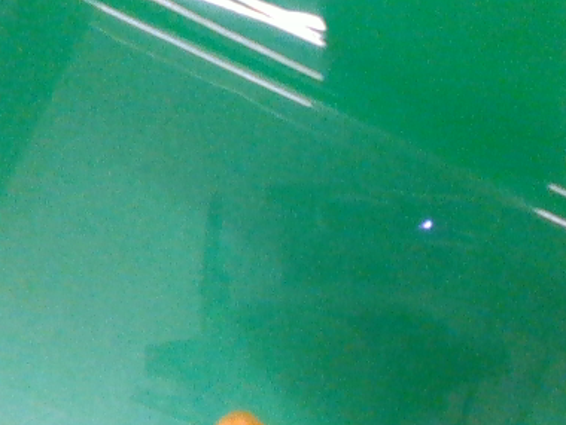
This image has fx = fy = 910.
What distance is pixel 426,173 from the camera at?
Estimated at 211 mm.

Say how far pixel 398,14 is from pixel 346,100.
23 mm

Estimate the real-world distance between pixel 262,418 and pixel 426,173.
Approximately 69 mm.

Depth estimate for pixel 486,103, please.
I'd say 205 mm.

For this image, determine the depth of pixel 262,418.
Approximately 213 mm.

